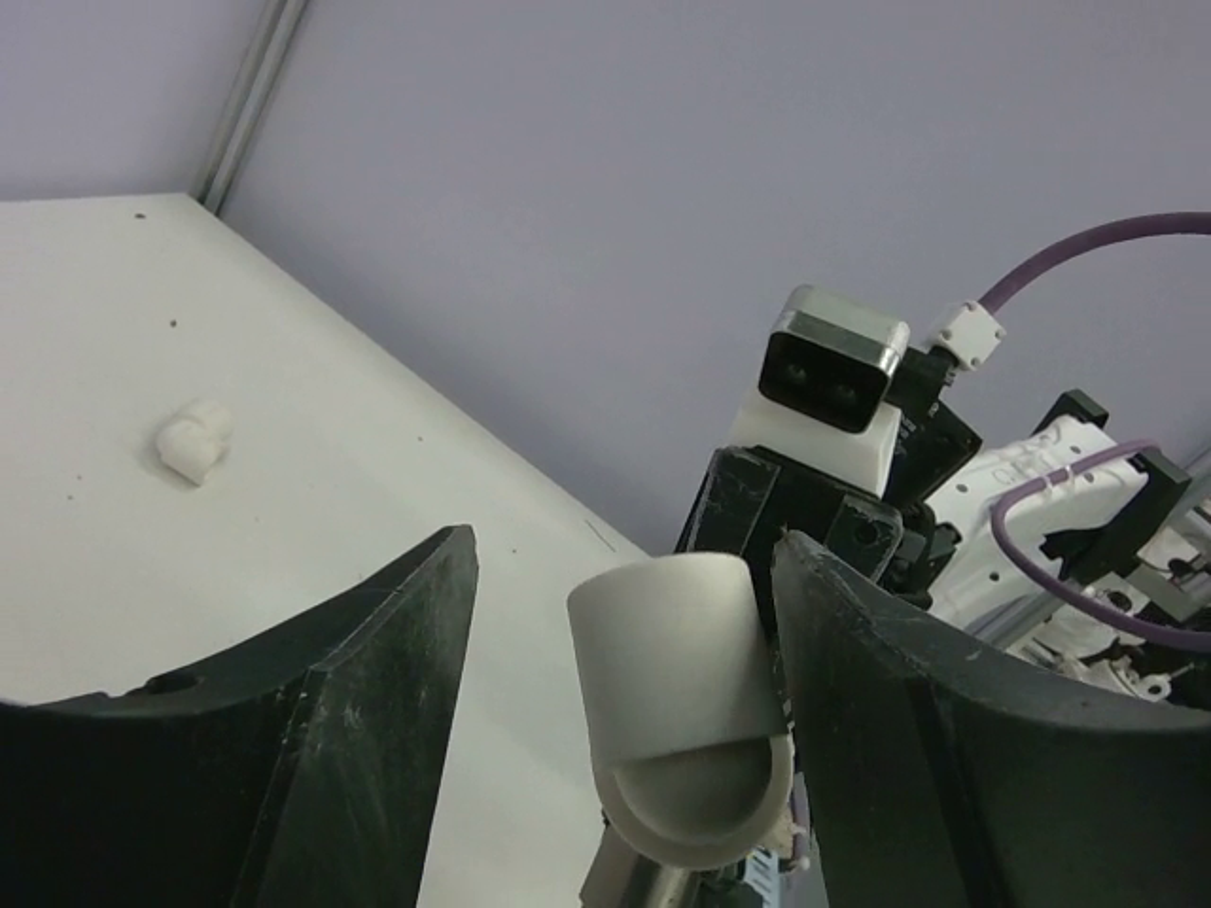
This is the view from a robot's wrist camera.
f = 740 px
**Exceeds 0.08 m in width: the white plastic fitting at pixel 195,439? Yes or no?**
no

